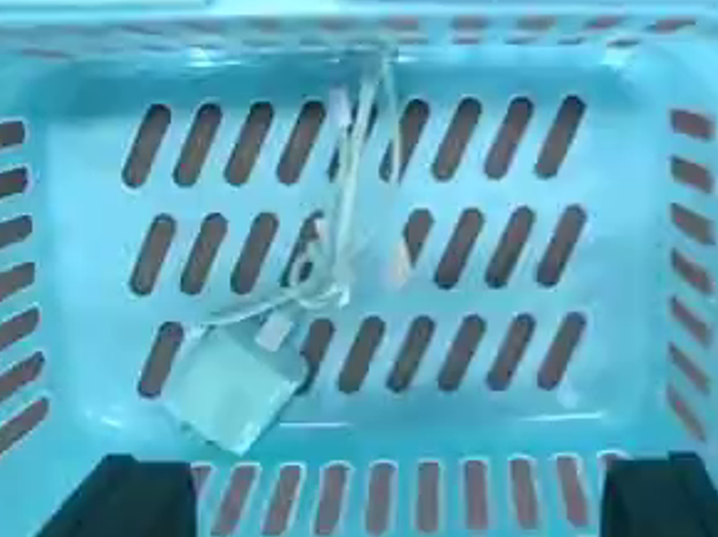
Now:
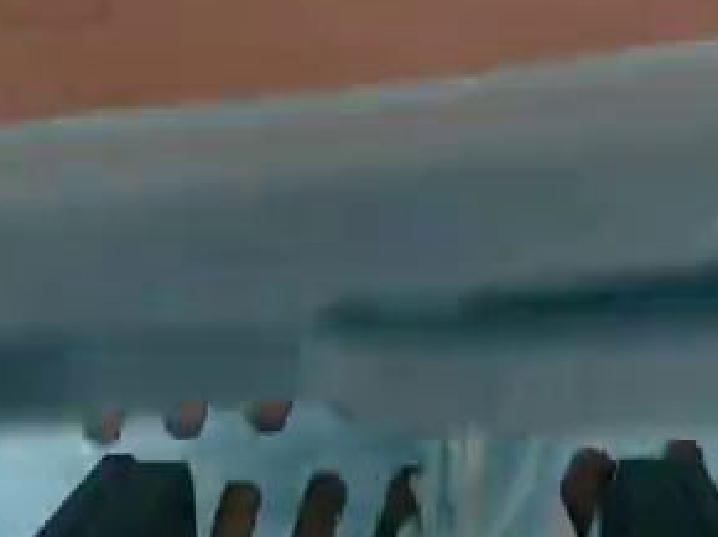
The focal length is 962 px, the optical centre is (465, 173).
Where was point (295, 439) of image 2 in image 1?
[253, 189]
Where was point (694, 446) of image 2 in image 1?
[481, 210]
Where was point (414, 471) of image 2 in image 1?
[321, 213]
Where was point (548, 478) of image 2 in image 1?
[398, 223]
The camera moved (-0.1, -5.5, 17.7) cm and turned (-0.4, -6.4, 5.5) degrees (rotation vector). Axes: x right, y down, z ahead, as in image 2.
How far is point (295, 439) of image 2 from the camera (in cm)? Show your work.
In image 1: (253, 189)
Lens distortion: small
Without the rotation = (253, 189) rotated by (0.4, 6.4, -5.5) degrees = (365, 197)
Parallax in y = 197 - 439 = -242 px
Pixels from centre = 197 - 173 = 24 px
Depth = (focal length × move down - pixels from centre × move ahead) / parallax = (962 × (-5.5) - 24 × 17.7) / (-242) = (-5291 - 424.8) / (-242) = -5715.8 / (-242) = 23.6 cm
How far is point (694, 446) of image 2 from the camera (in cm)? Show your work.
In image 1: (481, 210)
Lens distortion: small
Without the rotation = (481, 210) rotated by (0.4, 6.4, -5.5) degrees = (592, 197)
Parallax in y = 197 - 446 = -249 px
Pixels from centre = 197 - 173 = 24 px
Depth = (focal length × move down - pixels from centre × move ahead) / parallax = (962 × (-5.5) - 24 × 17.7) / (-249) = (-5291 - 424.8) / (-249) = -5715.8 / (-249) = 23.0 cm
